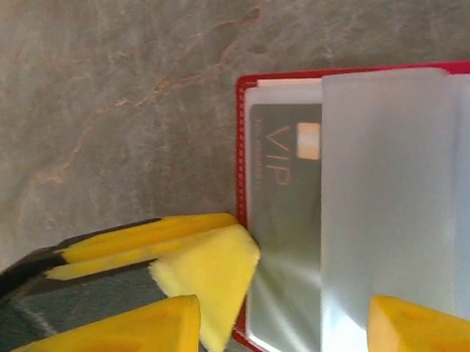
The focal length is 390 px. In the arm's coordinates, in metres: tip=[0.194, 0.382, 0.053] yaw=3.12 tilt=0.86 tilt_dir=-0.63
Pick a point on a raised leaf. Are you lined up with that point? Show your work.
Raised leaf: at (390, 180)
Spot straight below the gripper: (336, 294)
Error right in the picture ≈ 0.016 m
Error up in the picture ≈ 0.031 m
Picture right, in the arm's axes = (cos(yaw), sin(yaw)) = (cos(3.12), sin(3.12)) = (-1.000, 0.022)
Picture up, in the arm's axes = (-sin(yaw), cos(yaw)) = (-0.022, -1.000)
Move = error right × picture right + error up × picture up = 0.016 × (-1.000, 0.022) + 0.031 × (-0.022, -1.000) = (-0.017, -0.031) m
Target = tip + move = (0.194, 0.382) + (-0.017, -0.031) = (0.177, 0.351) m
Length of the move = √((-0.017)² + (-0.031)²) = 0.035 m
Lined up (within 0.02 m)? 0.035 ≥ 0.02, so no
